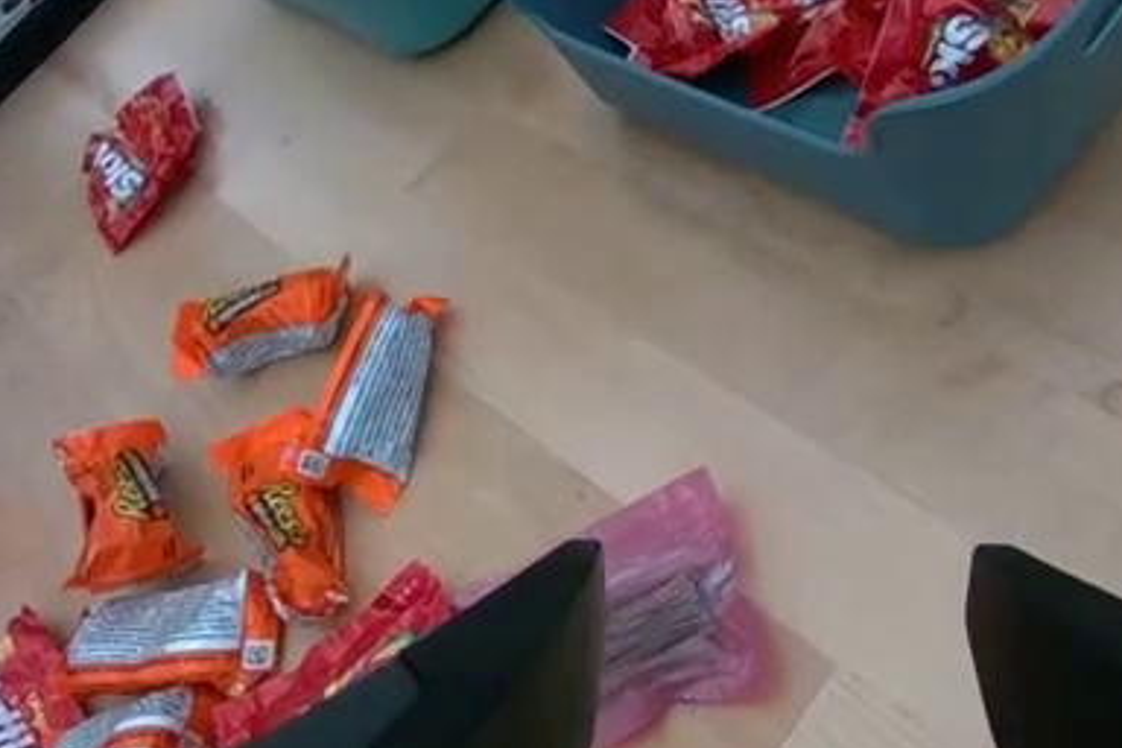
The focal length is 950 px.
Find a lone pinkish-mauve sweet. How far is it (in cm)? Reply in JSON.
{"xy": [670, 615], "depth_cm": 25.0}
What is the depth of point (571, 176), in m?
0.347
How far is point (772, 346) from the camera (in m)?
0.287
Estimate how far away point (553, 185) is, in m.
0.348
